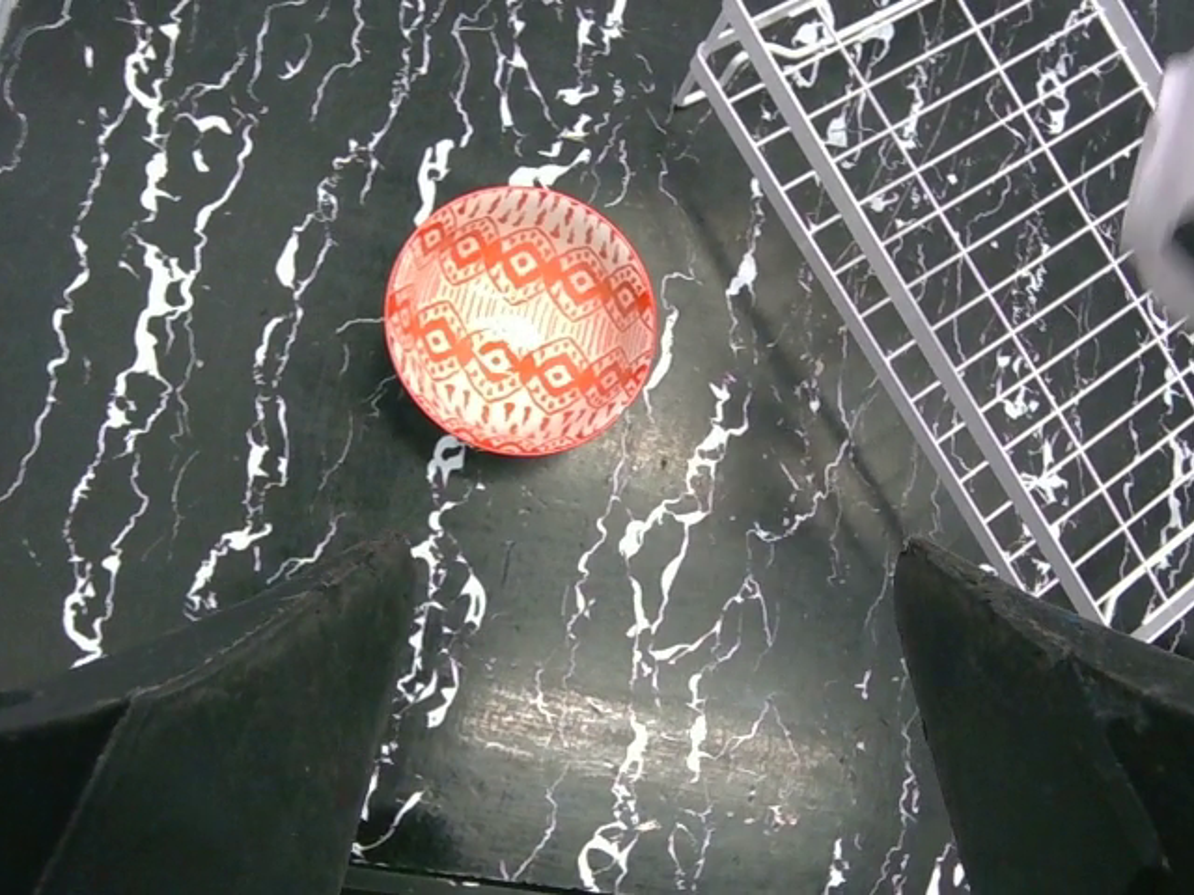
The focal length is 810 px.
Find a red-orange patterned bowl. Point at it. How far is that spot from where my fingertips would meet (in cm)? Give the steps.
Where the fingertips would meet: at (651, 551), depth ≈ 14.9 cm
Red-orange patterned bowl: at (523, 306), depth ≈ 39.5 cm
Forward = object depth - fingertip depth = 39.5 - 14.9 = 24.6 cm
Right of the fingertips ≈ -6.7 cm
Down from the fingertips ≈ -9.1 cm
Straight-line distance = √(forward² + right² + down²) = √(24.6² + (-6.7)² + (-9.1)²) = 27.1 cm
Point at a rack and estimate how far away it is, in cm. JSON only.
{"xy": [933, 120], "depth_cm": 49.8}
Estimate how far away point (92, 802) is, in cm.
6.6
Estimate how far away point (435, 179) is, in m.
0.42
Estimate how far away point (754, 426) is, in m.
0.46
